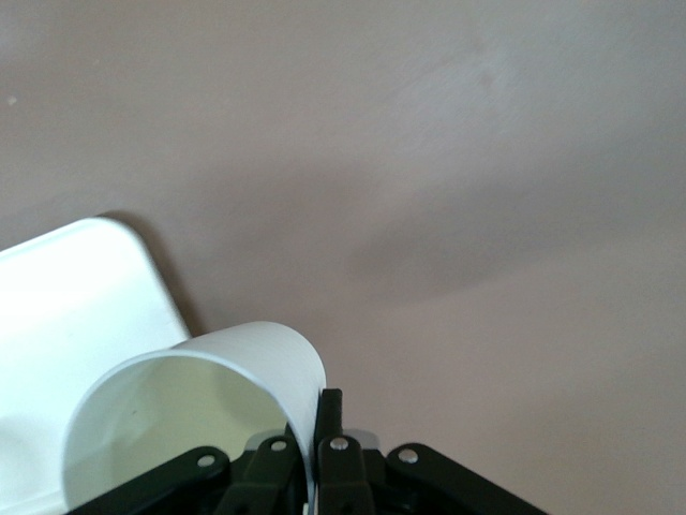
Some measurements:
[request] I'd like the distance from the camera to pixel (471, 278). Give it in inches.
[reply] About 12.0 in
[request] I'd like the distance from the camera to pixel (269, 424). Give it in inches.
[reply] About 7.6 in
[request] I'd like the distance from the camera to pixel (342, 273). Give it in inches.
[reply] About 12.0 in
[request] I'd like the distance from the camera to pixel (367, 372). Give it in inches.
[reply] About 12.8 in
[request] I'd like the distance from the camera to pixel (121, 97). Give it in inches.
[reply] About 10.9 in
